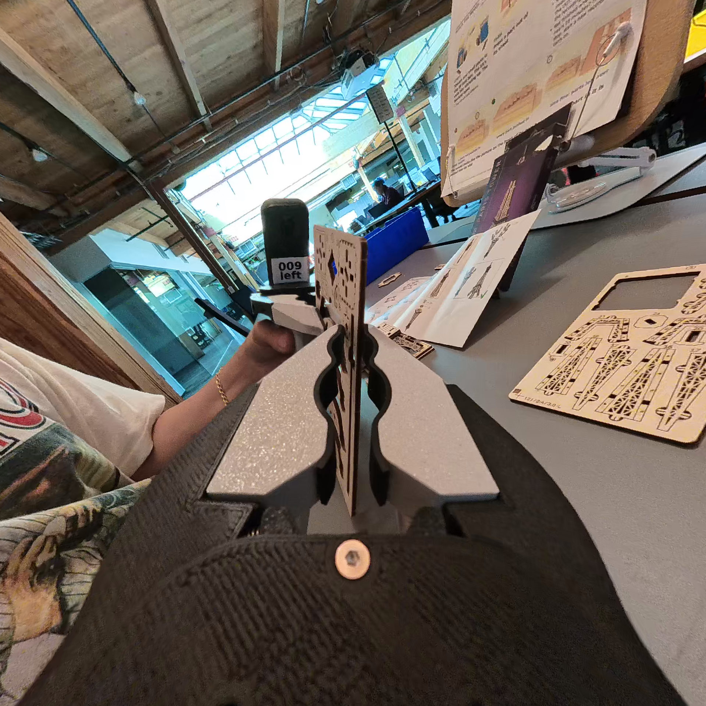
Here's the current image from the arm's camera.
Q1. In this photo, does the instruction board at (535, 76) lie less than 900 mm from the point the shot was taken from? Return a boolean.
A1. true

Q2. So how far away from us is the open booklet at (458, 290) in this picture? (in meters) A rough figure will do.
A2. approximately 0.35 m

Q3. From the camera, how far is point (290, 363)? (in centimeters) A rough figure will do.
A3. approximately 10 cm

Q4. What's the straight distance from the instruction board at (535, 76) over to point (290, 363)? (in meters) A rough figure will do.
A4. approximately 0.49 m

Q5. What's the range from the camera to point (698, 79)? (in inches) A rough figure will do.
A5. approximately 49 in

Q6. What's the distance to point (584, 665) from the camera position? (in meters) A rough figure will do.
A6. approximately 0.04 m

